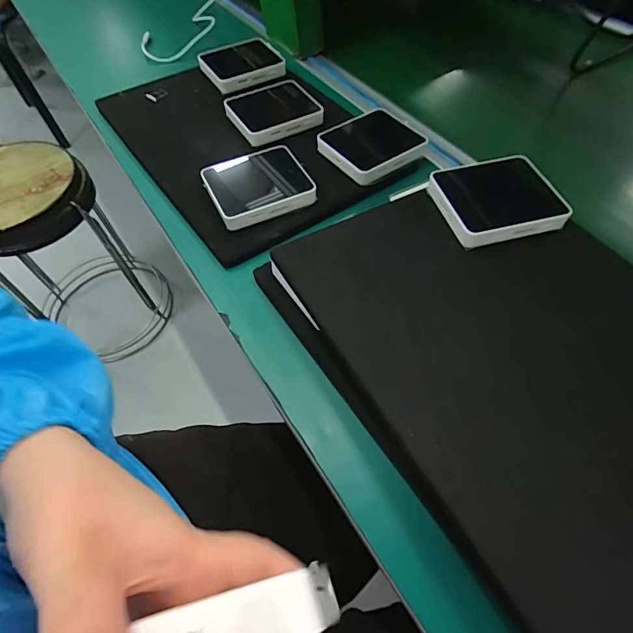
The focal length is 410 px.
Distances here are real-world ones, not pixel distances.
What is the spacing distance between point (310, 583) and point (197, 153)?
18.88 inches

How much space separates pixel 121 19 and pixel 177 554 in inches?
74.90

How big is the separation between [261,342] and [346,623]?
31.4cm

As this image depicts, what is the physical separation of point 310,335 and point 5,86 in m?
2.386

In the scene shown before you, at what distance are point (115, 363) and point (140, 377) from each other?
0.258ft

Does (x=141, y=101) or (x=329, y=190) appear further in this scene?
(x=141, y=101)

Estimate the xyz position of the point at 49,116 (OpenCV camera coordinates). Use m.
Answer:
(-1.089, -0.819, 1.668)

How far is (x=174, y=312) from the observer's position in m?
1.266

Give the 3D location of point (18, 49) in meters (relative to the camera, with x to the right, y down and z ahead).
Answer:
(-1.532, -1.371, 2.100)

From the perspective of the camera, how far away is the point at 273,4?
1.904 ft

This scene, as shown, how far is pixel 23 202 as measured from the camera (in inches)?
31.96

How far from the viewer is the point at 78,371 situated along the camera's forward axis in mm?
237

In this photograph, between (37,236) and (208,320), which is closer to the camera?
(37,236)

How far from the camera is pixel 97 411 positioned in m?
0.233

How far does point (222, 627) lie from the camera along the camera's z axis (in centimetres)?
12.7

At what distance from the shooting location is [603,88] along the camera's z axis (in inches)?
22.14

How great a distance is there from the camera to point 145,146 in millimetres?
508

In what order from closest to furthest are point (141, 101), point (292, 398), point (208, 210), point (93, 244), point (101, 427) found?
point (101, 427), point (292, 398), point (208, 210), point (141, 101), point (93, 244)

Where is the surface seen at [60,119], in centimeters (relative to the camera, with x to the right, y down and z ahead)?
(-108.4, -83.1, 172.8)

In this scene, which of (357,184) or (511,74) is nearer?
(357,184)

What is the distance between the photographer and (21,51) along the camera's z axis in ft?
6.929

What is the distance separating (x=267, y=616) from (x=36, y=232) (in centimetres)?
90.6

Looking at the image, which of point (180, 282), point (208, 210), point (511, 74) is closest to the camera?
point (208, 210)
